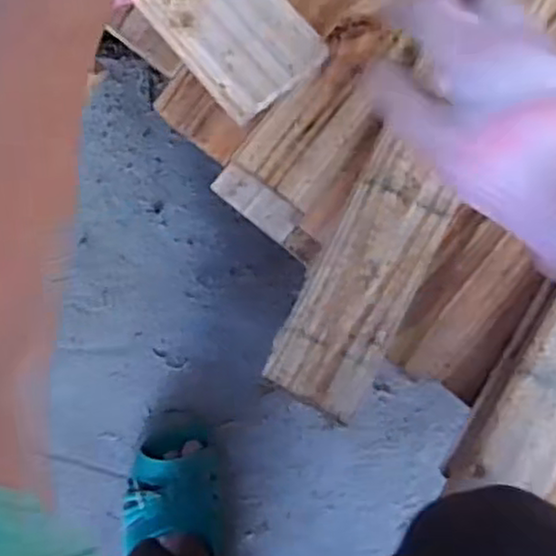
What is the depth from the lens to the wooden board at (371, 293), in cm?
52.0
